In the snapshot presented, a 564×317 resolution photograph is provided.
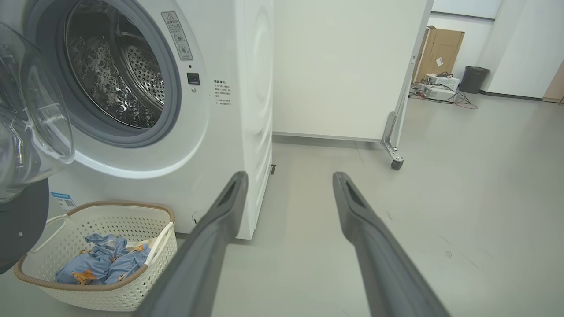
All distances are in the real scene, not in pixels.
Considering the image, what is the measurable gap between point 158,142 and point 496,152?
5.290 ft

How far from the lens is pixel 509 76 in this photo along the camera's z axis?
7.485ft

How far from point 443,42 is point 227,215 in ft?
10.795

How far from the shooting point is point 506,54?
219.2cm

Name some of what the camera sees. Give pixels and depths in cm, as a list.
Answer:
- machine (238, 110): 40.9 cm
- basket (102, 290): 39.1 cm
- dark bin (471, 79): 238.4 cm
- cardboard box (438, 53): 243.4 cm

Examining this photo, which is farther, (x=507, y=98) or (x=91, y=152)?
(x=507, y=98)

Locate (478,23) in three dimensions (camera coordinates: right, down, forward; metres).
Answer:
(2.241, -1.706, 2.363)

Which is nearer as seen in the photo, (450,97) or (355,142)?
(355,142)

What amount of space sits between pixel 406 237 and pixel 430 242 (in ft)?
0.229

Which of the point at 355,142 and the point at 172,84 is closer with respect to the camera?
the point at 172,84

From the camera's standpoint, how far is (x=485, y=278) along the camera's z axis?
0.543 meters

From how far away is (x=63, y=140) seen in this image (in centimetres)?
34.5

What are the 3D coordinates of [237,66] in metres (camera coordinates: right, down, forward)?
(-0.074, -0.182, 0.370)

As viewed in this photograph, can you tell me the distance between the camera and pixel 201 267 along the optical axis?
66mm

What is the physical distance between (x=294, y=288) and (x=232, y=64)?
501 mm

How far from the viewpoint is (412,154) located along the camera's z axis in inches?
43.87

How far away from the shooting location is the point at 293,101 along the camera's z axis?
1048 millimetres

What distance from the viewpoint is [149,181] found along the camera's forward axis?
20.42 inches
